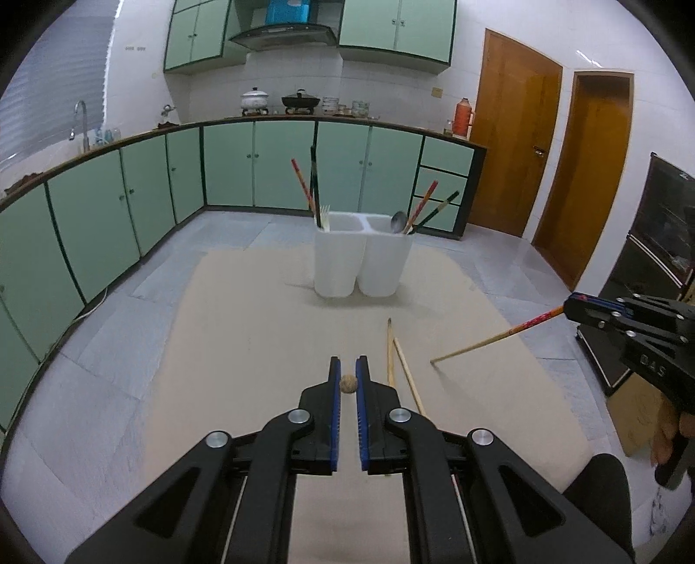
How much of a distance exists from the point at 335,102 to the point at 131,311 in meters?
1.821

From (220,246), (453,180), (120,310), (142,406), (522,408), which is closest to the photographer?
(522,408)

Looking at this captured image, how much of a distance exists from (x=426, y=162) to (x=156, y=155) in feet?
5.917

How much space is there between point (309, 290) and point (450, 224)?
5.804 ft

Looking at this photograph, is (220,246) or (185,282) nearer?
(185,282)

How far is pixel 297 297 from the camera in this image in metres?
0.428

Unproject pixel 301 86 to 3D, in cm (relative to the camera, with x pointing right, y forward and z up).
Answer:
(-39.5, 175.4, 180.8)

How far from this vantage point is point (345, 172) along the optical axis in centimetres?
174.1

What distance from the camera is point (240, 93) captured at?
1.780 meters

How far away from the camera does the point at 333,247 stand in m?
0.377

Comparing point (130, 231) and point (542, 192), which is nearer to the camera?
point (130, 231)

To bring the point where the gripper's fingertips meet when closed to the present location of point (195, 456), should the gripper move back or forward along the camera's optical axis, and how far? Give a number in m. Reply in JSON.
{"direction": "back", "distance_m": 0.074}

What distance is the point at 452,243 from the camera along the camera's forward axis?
1928 mm

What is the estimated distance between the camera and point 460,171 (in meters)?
1.630

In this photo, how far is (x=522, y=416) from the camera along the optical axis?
0.922 ft

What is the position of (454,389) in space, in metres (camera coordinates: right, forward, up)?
(0.142, 0.317, -0.124)

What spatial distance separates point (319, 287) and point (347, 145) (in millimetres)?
1562

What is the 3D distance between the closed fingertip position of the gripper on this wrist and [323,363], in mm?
212

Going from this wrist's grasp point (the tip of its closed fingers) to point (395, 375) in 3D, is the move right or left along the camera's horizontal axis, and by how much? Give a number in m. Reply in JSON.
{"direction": "right", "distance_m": 0.062}

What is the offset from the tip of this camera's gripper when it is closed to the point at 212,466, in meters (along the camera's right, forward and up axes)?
(-0.036, -0.076, -0.011)

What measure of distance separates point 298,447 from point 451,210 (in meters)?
2.047

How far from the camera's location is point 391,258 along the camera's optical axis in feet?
1.327

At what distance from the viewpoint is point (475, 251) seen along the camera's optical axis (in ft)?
6.200

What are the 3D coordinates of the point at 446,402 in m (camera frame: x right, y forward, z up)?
(0.125, 0.300, -0.135)

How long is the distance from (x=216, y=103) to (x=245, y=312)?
2594 mm

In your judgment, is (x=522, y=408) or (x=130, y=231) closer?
(x=522, y=408)

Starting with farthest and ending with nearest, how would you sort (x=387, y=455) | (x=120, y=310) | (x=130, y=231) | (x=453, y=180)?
(x=453, y=180) → (x=130, y=231) → (x=120, y=310) → (x=387, y=455)
